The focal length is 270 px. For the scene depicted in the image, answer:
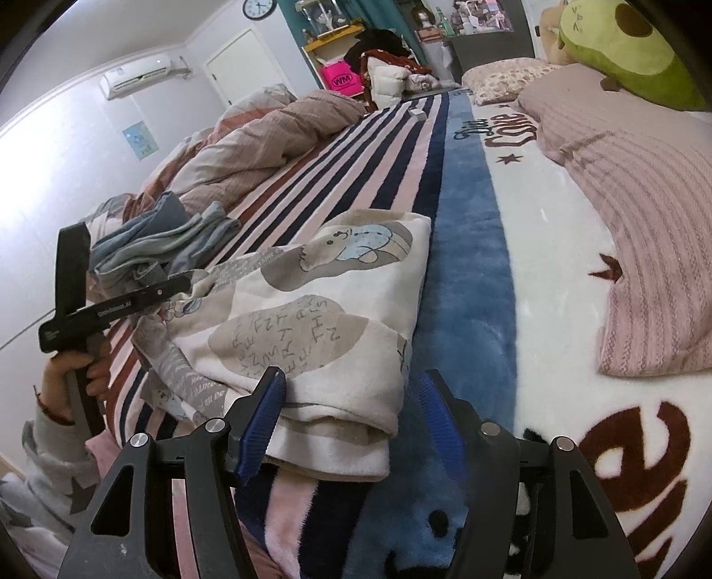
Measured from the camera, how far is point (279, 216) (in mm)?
469

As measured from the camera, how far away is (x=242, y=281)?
0.214 meters

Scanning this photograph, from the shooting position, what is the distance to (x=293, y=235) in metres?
0.371

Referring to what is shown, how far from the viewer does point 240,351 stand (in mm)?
149

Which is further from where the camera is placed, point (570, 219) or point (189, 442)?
point (570, 219)

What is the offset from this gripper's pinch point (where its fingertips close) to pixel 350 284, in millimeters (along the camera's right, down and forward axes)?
(0, -46, 29)

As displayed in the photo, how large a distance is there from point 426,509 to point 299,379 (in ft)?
0.291

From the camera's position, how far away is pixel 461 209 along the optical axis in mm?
255

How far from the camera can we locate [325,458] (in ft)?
0.318

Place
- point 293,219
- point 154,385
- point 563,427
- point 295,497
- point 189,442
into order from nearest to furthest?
point 189,442 < point 563,427 < point 295,497 < point 154,385 < point 293,219

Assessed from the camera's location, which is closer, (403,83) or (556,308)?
(556,308)

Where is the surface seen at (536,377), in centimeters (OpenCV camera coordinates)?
(10.0, 4.1, 11.8)

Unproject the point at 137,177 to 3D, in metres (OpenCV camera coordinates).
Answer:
(-1.966, -1.150, 1.770)

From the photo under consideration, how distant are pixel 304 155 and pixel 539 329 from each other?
35.31 inches

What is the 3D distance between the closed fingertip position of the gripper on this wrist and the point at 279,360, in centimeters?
3.7

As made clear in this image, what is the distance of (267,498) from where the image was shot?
0.430 feet

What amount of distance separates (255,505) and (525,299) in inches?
8.62

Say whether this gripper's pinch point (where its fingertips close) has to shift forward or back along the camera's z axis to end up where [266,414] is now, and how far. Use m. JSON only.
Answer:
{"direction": "back", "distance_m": 0.042}

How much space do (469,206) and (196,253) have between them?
45.9 centimetres

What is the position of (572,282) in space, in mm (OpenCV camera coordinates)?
(151, -13, 140)

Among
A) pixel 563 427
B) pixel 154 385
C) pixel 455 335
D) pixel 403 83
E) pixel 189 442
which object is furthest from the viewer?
pixel 403 83

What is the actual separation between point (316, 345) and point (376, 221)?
124 mm

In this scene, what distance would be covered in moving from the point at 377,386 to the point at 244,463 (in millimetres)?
62

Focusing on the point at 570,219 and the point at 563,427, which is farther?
the point at 570,219

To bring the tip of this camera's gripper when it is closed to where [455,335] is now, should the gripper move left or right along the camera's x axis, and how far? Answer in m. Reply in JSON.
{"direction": "right", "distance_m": 0.065}

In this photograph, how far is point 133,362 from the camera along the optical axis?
33.5 centimetres

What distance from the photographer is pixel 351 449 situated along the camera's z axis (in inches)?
3.91
